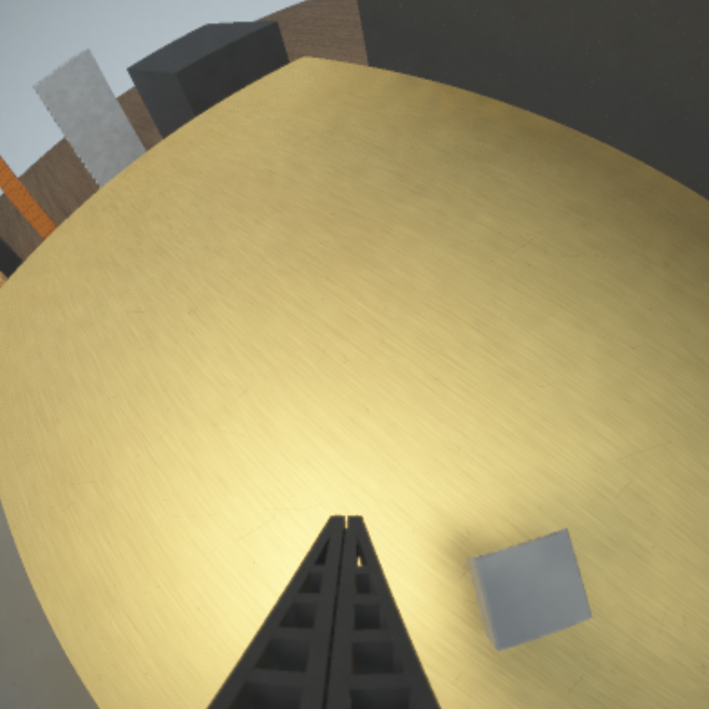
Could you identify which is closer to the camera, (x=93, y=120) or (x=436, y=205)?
(x=436, y=205)

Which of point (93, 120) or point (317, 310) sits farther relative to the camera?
point (93, 120)

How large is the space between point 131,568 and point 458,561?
195mm

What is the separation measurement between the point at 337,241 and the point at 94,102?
2.375 m

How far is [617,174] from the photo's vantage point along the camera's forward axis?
29.6cm

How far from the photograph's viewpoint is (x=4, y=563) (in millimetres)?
427

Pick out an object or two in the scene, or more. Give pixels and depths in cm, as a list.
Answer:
- block (529, 590): 13.7 cm

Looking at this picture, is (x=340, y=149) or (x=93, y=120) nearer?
(x=340, y=149)

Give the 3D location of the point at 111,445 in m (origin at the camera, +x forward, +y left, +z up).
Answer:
(0.254, 0.172, -0.063)

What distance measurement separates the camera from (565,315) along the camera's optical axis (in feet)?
0.784

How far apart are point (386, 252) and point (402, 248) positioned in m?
0.012

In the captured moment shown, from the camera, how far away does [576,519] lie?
0.181m

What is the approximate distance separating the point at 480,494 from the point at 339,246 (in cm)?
19.7

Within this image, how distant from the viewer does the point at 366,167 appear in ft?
1.130

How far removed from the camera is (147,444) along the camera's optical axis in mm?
250

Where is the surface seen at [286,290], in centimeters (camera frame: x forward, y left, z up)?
(28.8, 4.8, 4.5)

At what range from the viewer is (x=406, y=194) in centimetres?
31.7

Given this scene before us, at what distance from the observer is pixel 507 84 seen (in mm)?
479
